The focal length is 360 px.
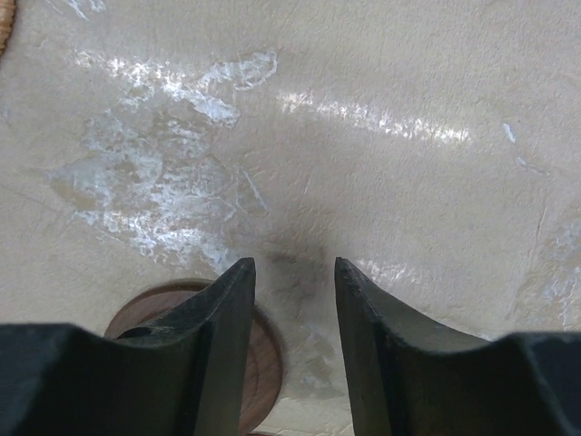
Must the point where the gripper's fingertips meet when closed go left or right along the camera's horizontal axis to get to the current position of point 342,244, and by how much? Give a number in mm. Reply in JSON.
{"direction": "right", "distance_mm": 22}

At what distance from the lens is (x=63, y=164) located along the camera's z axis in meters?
0.158

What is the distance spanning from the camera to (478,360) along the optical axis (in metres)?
0.038

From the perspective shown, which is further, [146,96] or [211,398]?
[146,96]

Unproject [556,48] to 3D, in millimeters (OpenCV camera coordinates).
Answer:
(107, -73, 147)

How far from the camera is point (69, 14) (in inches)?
5.72

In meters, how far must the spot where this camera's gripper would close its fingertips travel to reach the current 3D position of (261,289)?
0.030

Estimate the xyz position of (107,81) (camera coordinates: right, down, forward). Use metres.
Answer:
(-0.081, -0.061, 0.151)

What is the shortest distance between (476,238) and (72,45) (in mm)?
196

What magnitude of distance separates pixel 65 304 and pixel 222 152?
0.109m

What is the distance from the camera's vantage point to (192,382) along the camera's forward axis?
0.061 metres

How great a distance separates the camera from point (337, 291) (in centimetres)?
13.6

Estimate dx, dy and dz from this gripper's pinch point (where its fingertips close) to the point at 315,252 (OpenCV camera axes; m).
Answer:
(0.010, -0.004, 0.017)

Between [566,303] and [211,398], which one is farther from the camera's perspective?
[566,303]

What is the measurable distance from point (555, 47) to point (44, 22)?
0.211 meters

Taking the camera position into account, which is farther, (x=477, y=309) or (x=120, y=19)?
(x=477, y=309)

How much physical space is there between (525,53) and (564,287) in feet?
0.359

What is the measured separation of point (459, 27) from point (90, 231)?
7.27 inches

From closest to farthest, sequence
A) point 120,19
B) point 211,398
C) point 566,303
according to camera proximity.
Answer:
1. point 211,398
2. point 120,19
3. point 566,303

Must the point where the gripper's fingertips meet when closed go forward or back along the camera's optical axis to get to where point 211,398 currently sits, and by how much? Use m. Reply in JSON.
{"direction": "back", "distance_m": 0.076}

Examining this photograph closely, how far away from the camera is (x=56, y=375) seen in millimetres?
32

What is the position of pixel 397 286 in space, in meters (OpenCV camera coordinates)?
(0.047, 0.030, 0.170)

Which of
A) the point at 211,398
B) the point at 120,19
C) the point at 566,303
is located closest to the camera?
the point at 211,398

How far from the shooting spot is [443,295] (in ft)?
0.561

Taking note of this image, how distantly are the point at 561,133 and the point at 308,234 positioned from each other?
0.392 feet

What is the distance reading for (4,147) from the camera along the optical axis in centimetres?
15.7

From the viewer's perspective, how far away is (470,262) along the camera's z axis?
16.7cm
